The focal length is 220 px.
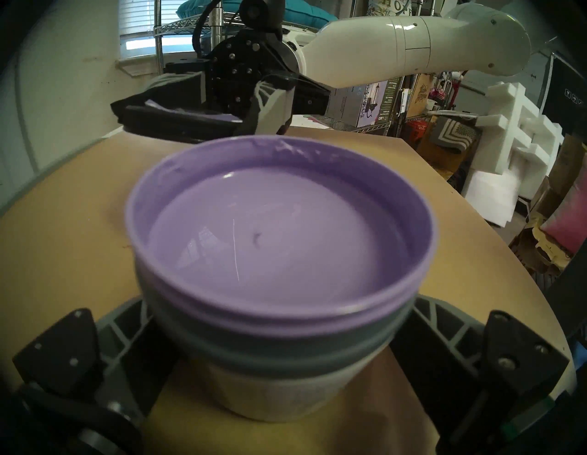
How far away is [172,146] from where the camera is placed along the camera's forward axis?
0.262 m

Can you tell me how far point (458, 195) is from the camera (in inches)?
9.59

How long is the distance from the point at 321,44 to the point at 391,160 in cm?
17.4

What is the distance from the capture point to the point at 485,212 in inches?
66.54

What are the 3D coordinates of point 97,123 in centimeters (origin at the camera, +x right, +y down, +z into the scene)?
(-72.1, -38.0, 68.7)

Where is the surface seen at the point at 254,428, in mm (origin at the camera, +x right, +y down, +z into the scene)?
(-14, 72, 69)

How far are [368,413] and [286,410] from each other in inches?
1.52

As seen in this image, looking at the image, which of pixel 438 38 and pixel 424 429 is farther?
pixel 438 38

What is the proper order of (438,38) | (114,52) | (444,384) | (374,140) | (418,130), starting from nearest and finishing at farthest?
1. (444,384)
2. (438,38)
3. (374,140)
4. (114,52)
5. (418,130)

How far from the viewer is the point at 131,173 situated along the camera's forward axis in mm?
202

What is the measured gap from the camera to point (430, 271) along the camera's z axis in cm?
14.2

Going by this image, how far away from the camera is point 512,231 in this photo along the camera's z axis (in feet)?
5.556

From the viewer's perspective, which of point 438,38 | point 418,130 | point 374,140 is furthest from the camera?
point 418,130

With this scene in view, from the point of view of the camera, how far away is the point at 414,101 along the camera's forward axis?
151.7 centimetres

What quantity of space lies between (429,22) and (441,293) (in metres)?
0.328

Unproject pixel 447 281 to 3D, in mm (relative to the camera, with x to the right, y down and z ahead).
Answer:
(101, 36, 136)

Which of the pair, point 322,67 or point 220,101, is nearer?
point 220,101

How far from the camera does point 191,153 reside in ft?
0.273

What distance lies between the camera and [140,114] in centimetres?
11.3

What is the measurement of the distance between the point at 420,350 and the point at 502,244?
185 mm

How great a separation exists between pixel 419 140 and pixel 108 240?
2592 millimetres

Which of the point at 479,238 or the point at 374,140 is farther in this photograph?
the point at 374,140

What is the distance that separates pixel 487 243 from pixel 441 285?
0.091 meters
